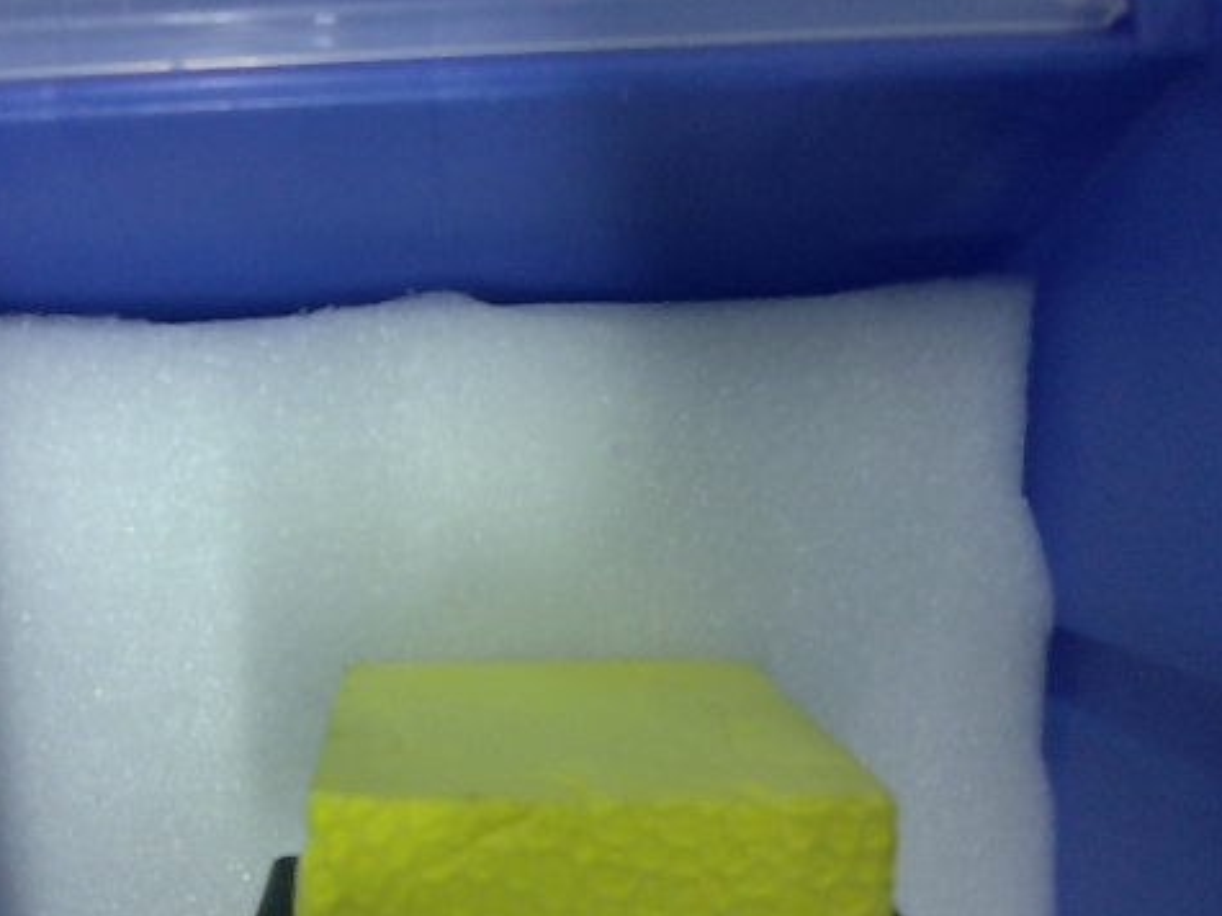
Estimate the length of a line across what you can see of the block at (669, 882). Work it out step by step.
Physical size ≈ 5.7 cm
Endpoints: (294, 882), (893, 882)
Size in the image = 893 − 294 = 599 px
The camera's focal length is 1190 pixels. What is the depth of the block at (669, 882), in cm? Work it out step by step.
Distance = focal length × physical size / size in the image = 1190 × 5.7 / 599 = 11.3 cm
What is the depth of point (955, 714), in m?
0.18
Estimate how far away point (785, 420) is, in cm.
17.5
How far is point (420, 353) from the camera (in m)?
0.17
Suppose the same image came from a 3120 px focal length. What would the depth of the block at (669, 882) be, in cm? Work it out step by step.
Distance = focal length × physical size / size in the image = 3120 × 5.7 / 599 = 29.7 cm
